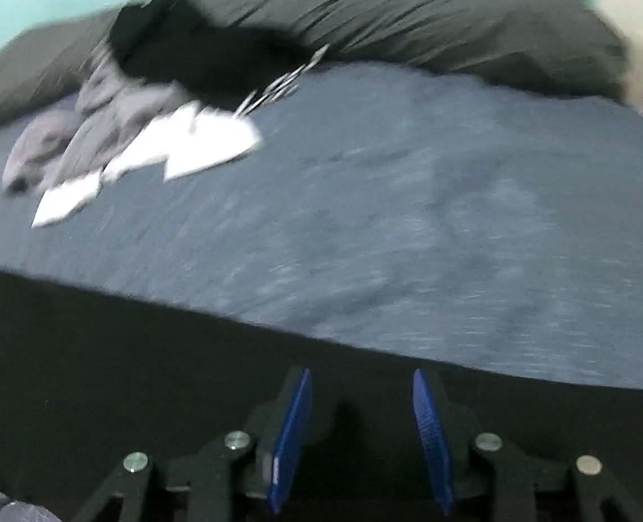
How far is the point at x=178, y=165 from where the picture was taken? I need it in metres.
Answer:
0.358
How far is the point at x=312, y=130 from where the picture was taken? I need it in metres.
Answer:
0.392
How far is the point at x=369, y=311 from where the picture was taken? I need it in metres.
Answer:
0.220
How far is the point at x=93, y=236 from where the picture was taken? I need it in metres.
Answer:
0.293
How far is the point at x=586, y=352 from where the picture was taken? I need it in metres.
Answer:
0.183
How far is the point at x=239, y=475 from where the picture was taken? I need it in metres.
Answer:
0.068
